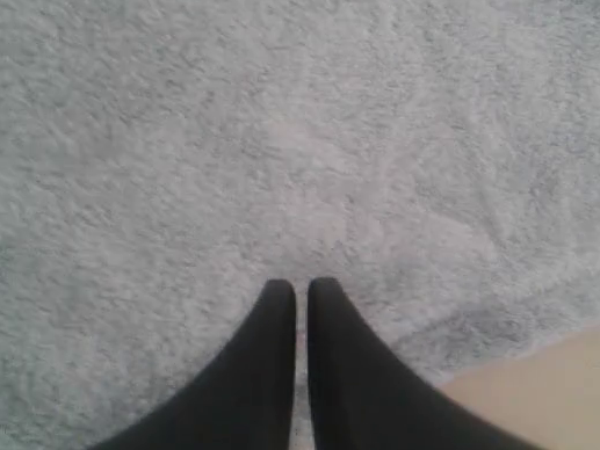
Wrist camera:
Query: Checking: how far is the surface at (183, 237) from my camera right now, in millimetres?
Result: 167 millimetres.
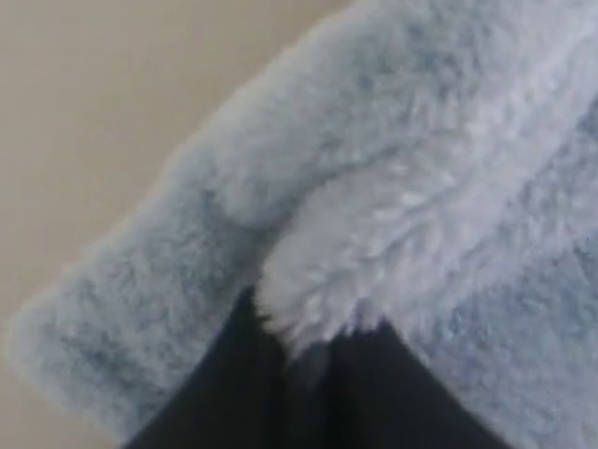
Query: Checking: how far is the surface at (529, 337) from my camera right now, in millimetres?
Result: 155 millimetres.
